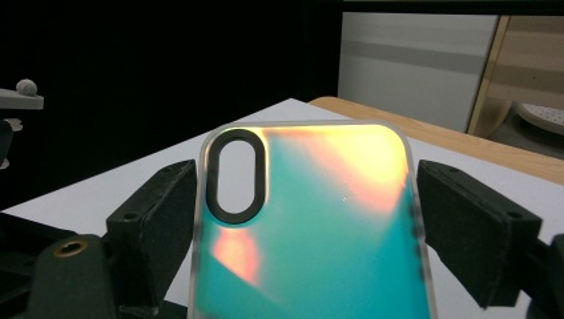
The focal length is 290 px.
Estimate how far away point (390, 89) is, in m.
1.53
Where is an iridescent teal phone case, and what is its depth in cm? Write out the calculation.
Pixel: (315, 255)
Opposite edges: (196, 219), (421, 219)
Apparent size = 421 - 196 = 225 px
Physical size ≈ 7.0 cm
Depth = focal length × physical size / apparent size = 290 × 7.0 / 225 = 9.0 cm
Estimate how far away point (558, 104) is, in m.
1.07
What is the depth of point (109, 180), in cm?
35.8
